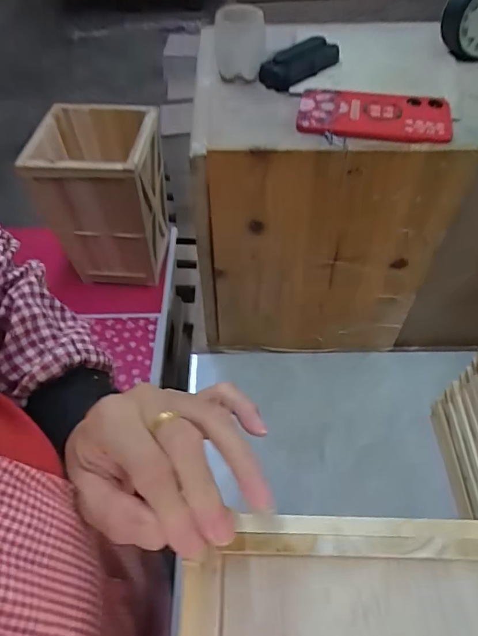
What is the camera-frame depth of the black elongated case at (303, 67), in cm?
55.5
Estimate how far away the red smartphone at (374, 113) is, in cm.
49.2
